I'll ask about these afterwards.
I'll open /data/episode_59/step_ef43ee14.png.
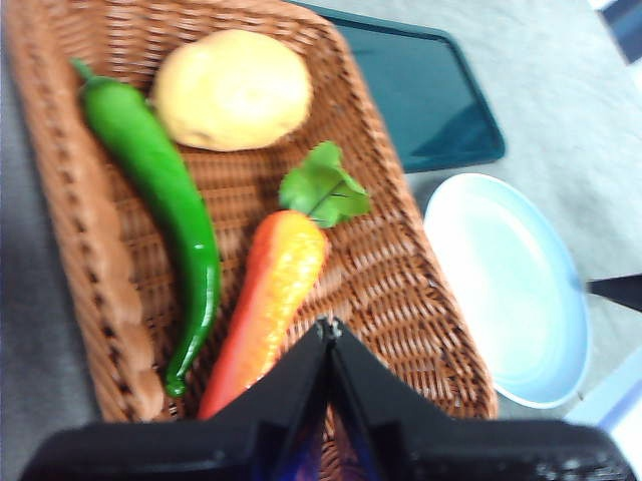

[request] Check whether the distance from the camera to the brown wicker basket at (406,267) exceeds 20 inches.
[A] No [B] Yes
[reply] [A]
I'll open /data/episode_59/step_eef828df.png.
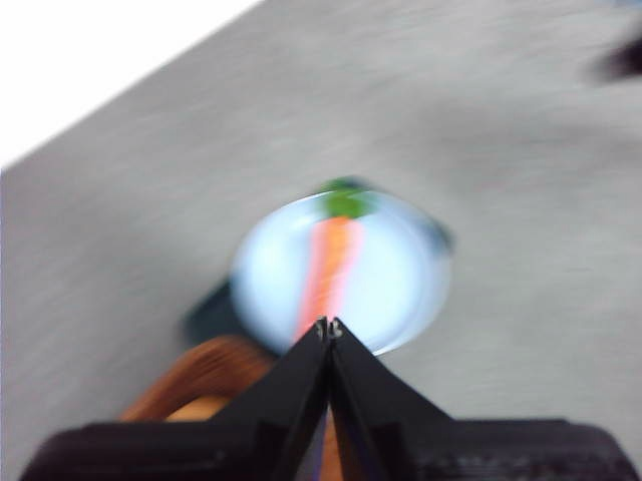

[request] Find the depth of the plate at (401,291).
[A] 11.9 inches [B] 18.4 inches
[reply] [B]
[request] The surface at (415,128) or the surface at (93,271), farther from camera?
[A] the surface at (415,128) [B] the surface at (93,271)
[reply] [A]
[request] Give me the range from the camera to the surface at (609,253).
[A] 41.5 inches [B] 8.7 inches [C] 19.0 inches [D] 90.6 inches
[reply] [C]
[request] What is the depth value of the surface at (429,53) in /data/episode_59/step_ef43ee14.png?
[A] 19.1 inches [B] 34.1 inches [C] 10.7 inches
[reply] [A]
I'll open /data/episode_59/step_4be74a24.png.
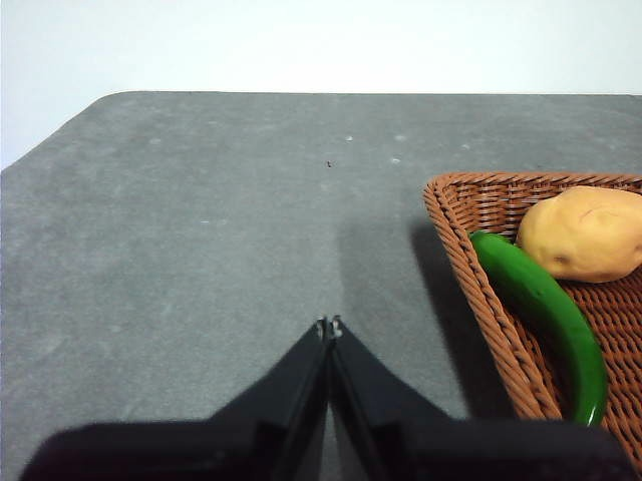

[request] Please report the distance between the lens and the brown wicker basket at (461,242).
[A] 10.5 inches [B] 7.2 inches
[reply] [A]
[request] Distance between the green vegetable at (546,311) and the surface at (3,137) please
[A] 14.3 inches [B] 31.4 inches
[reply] [B]
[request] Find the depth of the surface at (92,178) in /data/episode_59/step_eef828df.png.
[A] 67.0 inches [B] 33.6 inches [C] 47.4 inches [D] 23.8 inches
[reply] [D]
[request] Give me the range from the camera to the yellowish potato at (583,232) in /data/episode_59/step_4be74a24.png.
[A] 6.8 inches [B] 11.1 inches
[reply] [B]
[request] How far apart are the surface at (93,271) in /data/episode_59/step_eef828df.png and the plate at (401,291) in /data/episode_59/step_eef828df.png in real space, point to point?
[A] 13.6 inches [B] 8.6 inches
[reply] [A]
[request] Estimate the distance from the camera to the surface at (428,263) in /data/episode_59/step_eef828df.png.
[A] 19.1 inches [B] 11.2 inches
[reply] [A]
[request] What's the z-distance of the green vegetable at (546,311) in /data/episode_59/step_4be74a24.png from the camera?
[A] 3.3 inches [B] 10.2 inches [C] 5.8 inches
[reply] [B]
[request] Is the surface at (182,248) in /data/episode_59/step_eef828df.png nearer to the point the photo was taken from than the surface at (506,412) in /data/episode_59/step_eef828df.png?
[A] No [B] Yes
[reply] [A]
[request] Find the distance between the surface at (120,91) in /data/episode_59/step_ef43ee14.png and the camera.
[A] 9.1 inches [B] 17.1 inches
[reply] [A]
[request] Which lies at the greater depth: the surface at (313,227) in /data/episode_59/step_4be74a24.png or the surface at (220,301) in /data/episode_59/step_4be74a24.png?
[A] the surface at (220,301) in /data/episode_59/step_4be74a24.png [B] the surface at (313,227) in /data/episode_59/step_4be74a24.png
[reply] [B]
